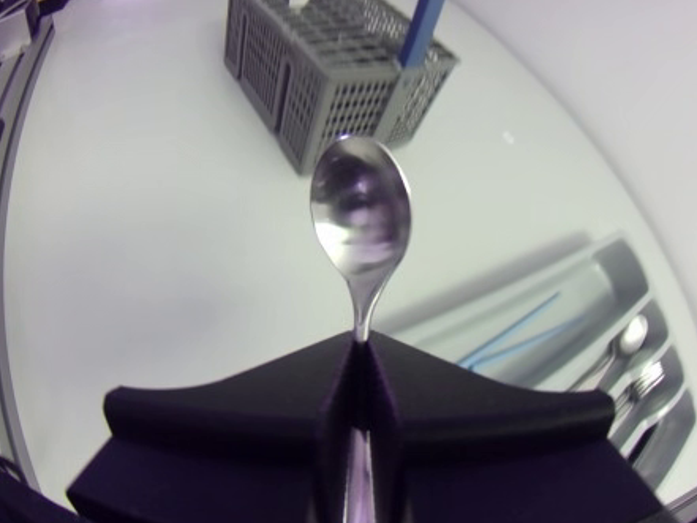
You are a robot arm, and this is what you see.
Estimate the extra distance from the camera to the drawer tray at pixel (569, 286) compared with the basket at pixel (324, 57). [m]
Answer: around 0.120 m
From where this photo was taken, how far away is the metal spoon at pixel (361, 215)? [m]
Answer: around 0.103 m
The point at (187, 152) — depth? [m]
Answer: around 0.304 m
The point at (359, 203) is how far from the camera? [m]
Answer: around 0.103 m
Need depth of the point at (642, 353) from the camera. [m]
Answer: around 0.308 m
